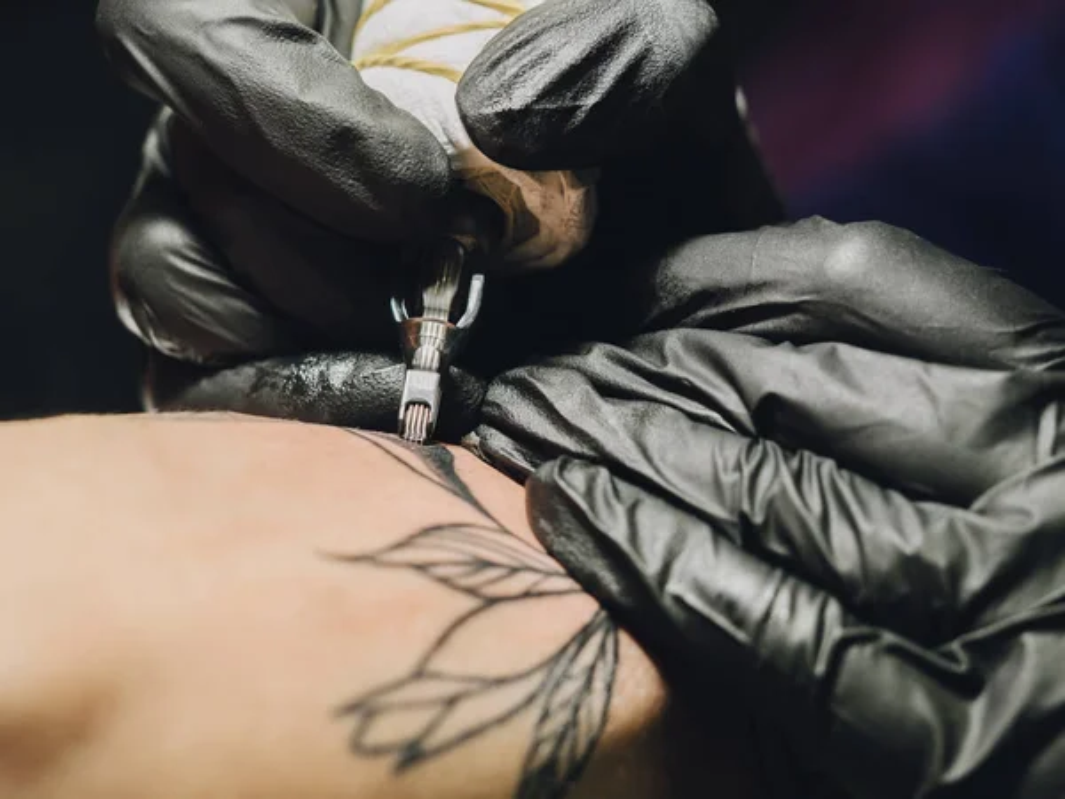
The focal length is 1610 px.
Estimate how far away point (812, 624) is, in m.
0.234
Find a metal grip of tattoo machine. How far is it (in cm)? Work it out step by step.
Location: (435, 332)
Edges: (409, 439), (458, 235)
Span in pixels = sqrt((458 - 409)^2 + (439 - 235)^2) = 210 px
Actual span: about 3.6 cm
Depth = focal length * actual span / span in pixels = 1610 * 3.6 / 210 = 27.6 cm
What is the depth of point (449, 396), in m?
0.283
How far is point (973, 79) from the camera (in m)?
0.378
